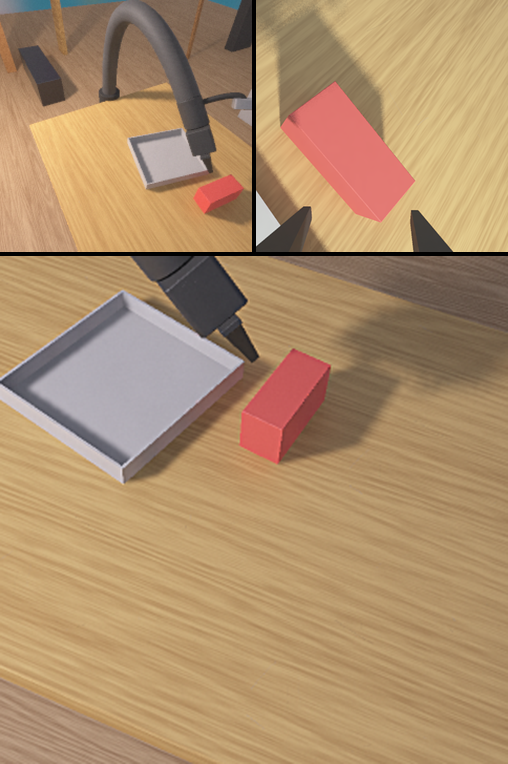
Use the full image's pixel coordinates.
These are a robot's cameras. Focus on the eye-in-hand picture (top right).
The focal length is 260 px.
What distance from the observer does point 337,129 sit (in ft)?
0.66

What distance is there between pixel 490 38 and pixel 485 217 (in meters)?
0.26

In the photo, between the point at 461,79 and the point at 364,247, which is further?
the point at 461,79

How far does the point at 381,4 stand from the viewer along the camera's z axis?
1.023 feet

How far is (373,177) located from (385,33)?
18.1 cm

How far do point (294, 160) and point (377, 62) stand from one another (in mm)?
141

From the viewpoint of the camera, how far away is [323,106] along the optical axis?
0.650 feet

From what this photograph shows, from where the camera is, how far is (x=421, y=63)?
32.4 cm

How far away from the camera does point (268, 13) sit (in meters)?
0.25

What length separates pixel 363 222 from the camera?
25.4 cm

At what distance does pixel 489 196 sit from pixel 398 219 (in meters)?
0.14

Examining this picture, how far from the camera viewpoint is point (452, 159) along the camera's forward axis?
0.32 meters

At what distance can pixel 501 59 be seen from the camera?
39.9 centimetres

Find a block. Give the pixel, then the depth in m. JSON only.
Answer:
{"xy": [348, 153], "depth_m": 0.201}

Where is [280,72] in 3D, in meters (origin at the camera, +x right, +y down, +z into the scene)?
(-0.096, -0.050, 0.242)

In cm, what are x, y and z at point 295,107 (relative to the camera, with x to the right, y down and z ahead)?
(-8.2, -1.8, 24.2)

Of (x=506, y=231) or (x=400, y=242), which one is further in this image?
(x=506, y=231)

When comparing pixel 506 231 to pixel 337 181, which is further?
pixel 506 231
